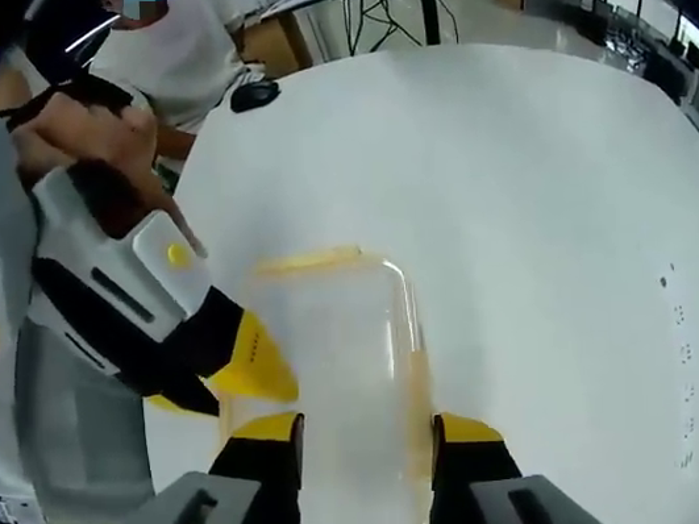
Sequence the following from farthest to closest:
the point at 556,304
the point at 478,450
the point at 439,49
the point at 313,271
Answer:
the point at 439,49 > the point at 313,271 > the point at 556,304 > the point at 478,450

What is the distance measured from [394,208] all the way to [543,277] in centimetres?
14.3

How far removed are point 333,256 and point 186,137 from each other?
702 millimetres

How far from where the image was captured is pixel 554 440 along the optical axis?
0.130 meters

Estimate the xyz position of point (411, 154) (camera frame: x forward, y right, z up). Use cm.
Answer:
(26.8, 6.3, 11.2)

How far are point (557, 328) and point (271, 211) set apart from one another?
287 millimetres

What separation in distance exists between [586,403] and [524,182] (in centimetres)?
20.8

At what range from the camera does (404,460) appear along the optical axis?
0.157m

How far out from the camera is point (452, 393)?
170 millimetres

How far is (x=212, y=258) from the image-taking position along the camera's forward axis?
27.8 cm

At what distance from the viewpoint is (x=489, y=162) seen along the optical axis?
0.795ft

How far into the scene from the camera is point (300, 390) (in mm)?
198

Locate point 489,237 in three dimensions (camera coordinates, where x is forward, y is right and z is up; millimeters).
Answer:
(211, 116, 22)

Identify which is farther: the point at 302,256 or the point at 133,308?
the point at 302,256

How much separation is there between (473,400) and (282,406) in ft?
0.477

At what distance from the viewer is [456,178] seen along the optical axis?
9.58 inches

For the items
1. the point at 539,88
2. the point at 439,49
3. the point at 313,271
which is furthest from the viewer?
the point at 439,49

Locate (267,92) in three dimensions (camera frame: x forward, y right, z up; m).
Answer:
(0.391, -0.140, 0.287)

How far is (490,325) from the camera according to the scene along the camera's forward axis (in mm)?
182

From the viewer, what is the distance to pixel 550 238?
0.195 m

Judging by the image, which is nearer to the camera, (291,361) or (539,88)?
(291,361)

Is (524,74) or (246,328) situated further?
(524,74)

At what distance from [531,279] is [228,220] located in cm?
30.9
